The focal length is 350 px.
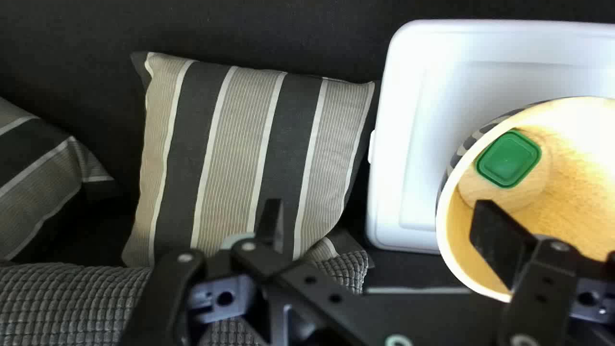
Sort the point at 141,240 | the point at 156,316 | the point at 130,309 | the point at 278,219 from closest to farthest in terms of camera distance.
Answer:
the point at 156,316 < the point at 278,219 < the point at 130,309 < the point at 141,240

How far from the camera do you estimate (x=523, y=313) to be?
78mm

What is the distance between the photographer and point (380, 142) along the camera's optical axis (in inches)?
24.53

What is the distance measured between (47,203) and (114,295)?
37.6cm

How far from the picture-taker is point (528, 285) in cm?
9.0

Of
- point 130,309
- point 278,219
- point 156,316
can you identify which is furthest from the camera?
point 130,309

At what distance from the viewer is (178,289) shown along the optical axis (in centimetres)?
9.3

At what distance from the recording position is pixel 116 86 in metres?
0.739

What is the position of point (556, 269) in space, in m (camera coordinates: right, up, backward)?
(0.068, -0.026, -0.098)

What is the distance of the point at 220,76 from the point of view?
24.64 inches

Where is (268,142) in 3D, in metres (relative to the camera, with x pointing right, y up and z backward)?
(-0.068, 0.054, -0.587)

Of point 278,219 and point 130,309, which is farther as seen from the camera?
point 130,309

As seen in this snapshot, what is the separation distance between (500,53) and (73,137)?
847 millimetres

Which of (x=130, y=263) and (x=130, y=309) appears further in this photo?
(x=130, y=263)

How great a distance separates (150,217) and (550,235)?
66.9 centimetres

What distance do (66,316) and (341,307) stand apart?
0.469m

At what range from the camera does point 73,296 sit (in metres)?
0.433

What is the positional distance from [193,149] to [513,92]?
0.533 meters

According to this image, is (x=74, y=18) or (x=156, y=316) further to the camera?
(x=74, y=18)

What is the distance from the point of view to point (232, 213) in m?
0.566

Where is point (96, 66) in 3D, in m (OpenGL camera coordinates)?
(-0.439, 0.224, -0.729)

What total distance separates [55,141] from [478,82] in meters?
0.820

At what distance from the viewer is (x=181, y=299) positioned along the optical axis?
9.0 cm
